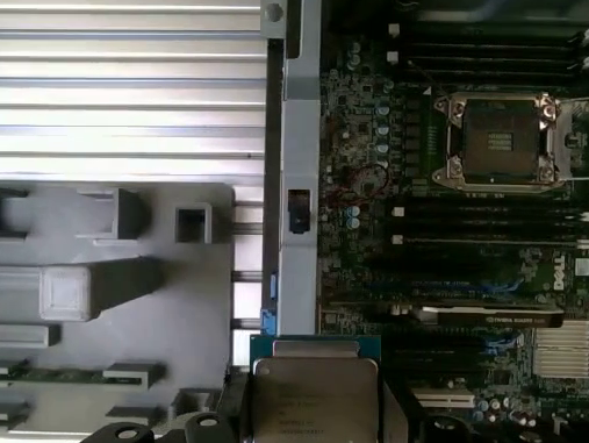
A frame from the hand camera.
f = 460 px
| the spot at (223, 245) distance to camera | 37.3 cm |
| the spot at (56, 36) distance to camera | 38.3 cm |
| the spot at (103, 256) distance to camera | 36.8 cm |
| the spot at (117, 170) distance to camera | 37.9 cm |
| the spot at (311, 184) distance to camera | 20.8 cm |
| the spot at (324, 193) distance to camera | 35.6 cm |
